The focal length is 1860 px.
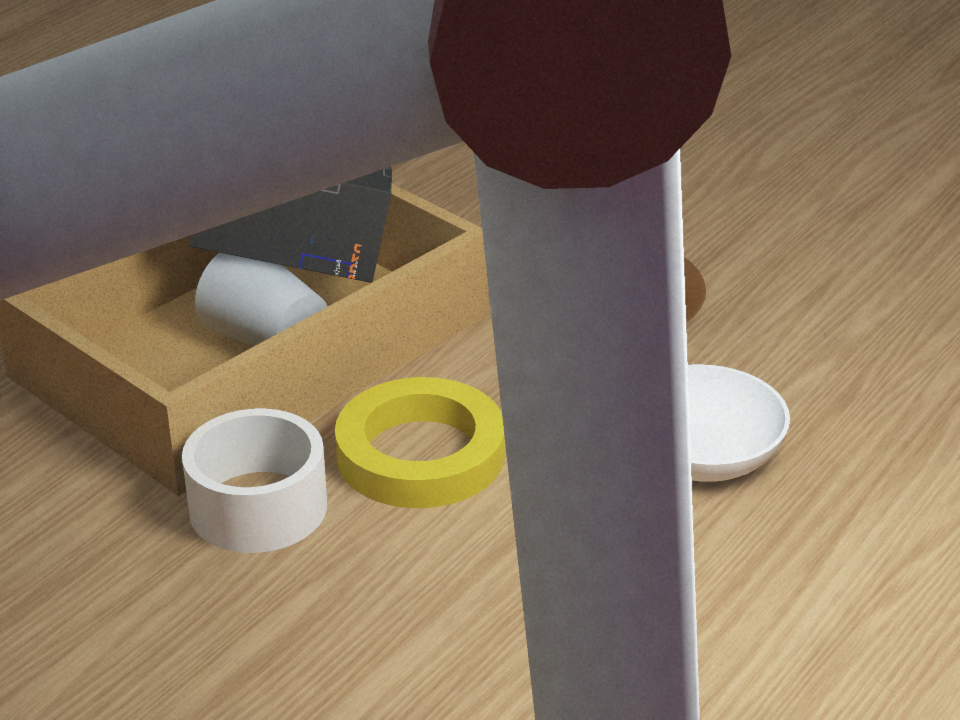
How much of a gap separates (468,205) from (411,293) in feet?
0.766

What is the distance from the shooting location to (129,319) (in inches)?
55.66

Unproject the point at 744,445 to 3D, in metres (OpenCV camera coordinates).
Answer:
(0.182, 0.059, 1.282)

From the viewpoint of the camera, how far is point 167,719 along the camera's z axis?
108.2 cm

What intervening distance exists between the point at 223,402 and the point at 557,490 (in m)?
0.634

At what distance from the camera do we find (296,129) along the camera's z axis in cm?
54.6

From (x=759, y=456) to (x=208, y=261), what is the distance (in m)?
0.477

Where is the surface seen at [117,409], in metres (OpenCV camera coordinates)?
(-0.245, 0.033, 1.257)

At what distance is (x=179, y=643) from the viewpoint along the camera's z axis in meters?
1.133

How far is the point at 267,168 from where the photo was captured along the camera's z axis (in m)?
0.553

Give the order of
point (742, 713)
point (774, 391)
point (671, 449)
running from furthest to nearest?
1. point (774, 391)
2. point (742, 713)
3. point (671, 449)

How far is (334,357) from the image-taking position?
1309 millimetres

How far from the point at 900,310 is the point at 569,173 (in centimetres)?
92.5

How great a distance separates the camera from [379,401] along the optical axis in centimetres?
129.3

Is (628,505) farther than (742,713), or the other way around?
(742,713)

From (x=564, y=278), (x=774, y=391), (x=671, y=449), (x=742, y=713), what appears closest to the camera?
(x=564, y=278)

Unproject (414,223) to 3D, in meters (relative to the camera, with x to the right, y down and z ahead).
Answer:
(-0.050, -0.104, 1.422)

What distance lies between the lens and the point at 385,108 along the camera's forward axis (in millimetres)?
544

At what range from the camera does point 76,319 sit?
4.509 feet

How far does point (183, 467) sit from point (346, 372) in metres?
0.168

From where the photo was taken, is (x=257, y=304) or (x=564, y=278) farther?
(x=257, y=304)

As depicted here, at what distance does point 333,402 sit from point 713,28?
0.832m

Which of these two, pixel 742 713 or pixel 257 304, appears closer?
pixel 742 713
